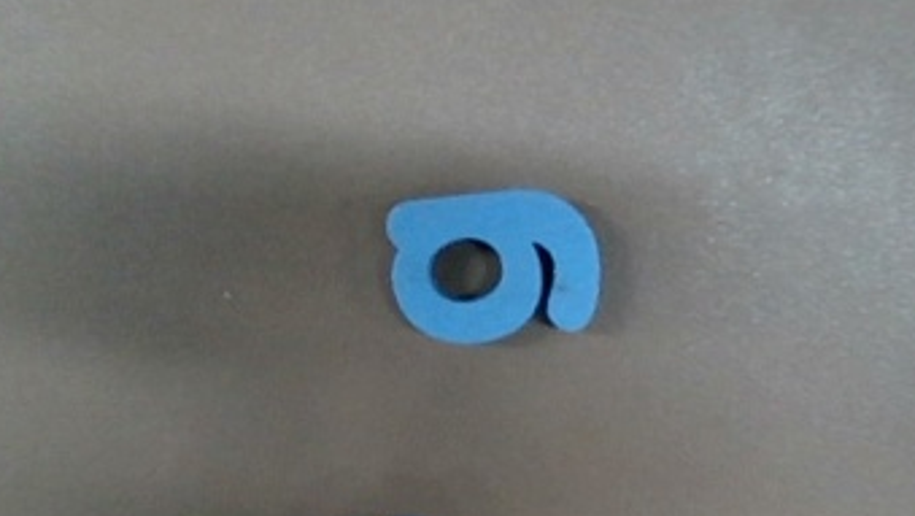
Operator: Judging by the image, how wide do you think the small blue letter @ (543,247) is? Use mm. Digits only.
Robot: 23
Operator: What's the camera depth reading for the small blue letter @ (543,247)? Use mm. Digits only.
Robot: 166
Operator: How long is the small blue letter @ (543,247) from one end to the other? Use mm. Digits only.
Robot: 33
